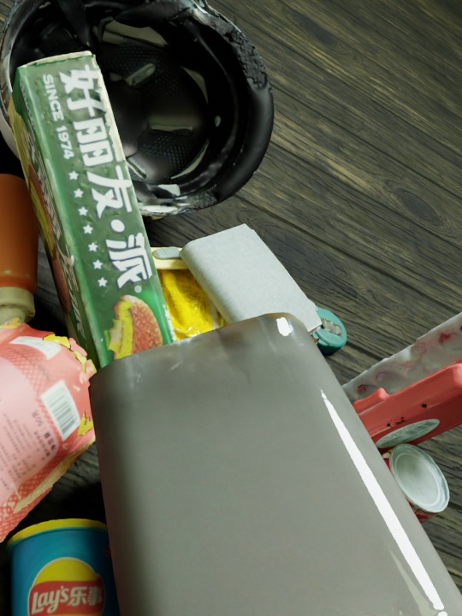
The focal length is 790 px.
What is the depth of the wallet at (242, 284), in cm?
75.8
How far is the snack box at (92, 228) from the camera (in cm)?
61.5
